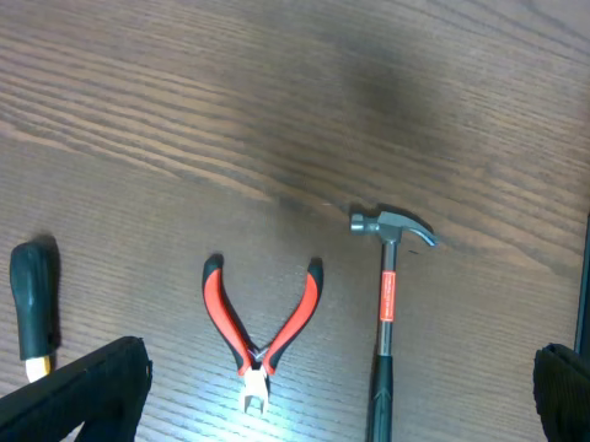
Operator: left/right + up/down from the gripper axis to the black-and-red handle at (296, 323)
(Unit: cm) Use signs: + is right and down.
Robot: -3.3, 11.4
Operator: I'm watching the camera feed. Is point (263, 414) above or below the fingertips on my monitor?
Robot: Below.
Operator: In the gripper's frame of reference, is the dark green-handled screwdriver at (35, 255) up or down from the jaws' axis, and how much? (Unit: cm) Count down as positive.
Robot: 6.5
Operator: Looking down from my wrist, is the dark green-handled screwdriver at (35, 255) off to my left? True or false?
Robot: True.
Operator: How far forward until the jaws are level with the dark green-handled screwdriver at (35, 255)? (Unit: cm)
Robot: 15.6
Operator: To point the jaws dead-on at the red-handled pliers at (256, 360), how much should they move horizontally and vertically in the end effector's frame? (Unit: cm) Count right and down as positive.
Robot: -6.1, 13.6
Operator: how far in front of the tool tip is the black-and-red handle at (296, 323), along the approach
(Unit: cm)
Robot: 14.7
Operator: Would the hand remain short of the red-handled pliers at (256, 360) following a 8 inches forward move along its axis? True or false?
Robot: False.
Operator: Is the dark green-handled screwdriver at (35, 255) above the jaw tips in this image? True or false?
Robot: True.
